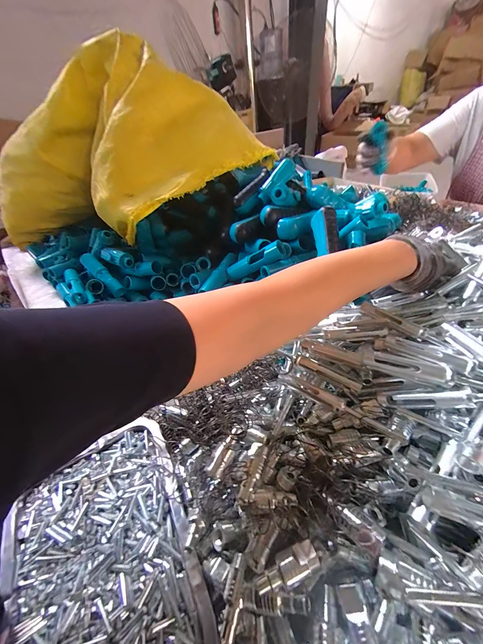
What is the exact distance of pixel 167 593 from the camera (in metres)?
0.232

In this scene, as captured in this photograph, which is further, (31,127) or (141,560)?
(31,127)

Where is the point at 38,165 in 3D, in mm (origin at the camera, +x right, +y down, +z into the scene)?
(-469, -361, 579)

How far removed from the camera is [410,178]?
204.7cm

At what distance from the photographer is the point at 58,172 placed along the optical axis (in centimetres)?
59.3

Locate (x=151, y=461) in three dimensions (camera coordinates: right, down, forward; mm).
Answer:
(-113, 176, 318)

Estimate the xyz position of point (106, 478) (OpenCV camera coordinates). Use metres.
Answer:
(-0.166, 0.192, 0.310)

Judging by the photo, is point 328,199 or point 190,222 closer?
point 328,199

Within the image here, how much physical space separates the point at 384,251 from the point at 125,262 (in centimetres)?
46.6

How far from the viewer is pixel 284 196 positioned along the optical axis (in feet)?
1.481

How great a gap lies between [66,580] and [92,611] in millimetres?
45

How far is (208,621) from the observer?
21.5 centimetres

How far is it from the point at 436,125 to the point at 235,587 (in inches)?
46.97

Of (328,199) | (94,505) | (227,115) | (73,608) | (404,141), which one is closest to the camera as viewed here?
(73,608)

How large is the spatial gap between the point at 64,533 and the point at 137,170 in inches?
22.38

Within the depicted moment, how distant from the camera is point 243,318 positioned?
0.208m

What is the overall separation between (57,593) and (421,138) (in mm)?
1210

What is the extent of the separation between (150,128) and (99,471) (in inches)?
23.18

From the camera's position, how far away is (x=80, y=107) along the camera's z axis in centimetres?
57.4

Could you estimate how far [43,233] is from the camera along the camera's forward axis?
2.321ft

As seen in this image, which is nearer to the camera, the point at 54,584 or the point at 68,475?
the point at 54,584

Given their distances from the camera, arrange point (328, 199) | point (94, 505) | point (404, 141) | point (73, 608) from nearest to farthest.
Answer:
point (73, 608)
point (94, 505)
point (328, 199)
point (404, 141)

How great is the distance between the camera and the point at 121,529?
27.1 cm
